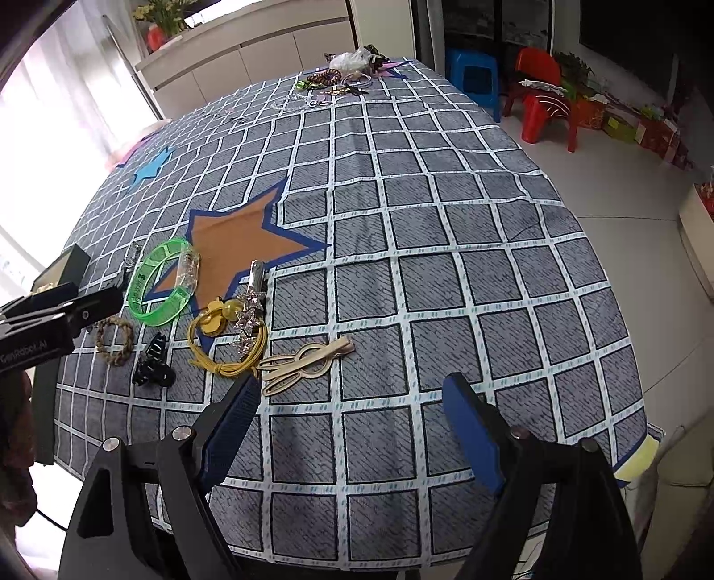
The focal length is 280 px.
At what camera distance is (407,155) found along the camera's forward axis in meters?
0.217

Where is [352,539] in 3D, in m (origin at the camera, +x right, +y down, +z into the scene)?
(0.002, 0.111, 0.095)

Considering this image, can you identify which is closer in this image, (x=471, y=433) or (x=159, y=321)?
(x=471, y=433)

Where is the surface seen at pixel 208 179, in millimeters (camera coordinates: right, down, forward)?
(-157, -140, 255)

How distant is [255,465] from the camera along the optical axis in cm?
12.1

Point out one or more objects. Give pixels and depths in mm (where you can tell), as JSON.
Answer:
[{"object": "beige wooden clip", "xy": [303, 364], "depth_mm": 142}, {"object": "grey checked cloth", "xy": [446, 222], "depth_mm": 170}, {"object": "yellow cord", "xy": [222, 352]}, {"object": "rope bracelet", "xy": [115, 341]}]

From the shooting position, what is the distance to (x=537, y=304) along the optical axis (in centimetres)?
13.7

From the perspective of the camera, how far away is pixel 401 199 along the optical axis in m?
0.187

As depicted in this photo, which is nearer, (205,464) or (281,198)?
(205,464)

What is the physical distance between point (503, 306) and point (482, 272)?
2.4 centimetres

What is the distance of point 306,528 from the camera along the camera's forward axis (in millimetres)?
101

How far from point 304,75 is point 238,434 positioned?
2.056 feet

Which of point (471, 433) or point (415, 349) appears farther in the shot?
point (415, 349)

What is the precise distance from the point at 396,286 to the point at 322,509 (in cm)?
12.7

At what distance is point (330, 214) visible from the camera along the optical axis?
0.191 meters

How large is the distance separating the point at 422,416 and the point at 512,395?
1.93 inches

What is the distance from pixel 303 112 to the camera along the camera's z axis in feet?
0.977

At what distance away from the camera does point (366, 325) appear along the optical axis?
0.484 ft
